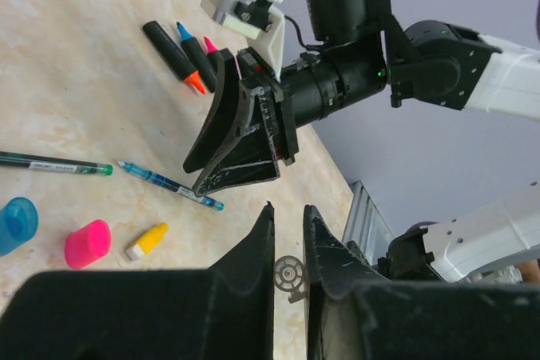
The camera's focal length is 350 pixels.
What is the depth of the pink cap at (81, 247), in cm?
23.3
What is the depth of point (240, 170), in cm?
31.6
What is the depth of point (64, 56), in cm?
29.6
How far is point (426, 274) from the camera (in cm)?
44.6
